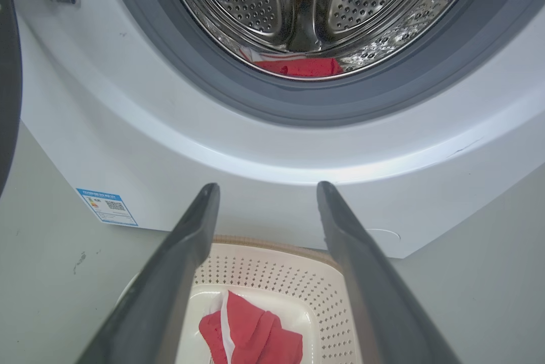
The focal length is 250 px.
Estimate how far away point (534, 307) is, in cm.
49.3
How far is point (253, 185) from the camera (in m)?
0.347
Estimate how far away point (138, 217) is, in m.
0.445
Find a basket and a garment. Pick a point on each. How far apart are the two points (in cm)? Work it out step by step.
Basket: at (325, 313), depth ~ 41.5 cm
Garment: at (255, 333), depth ~ 38.8 cm
Difference in the image plane ~ 11.7 cm
Depth difference = 41.5 - 38.8 = 2.7 cm
Total distance = sqrt(difference in the image plane**2 + depth difference**2) = sqrt(11.7**2 + 2.7**2) = 12.0 cm
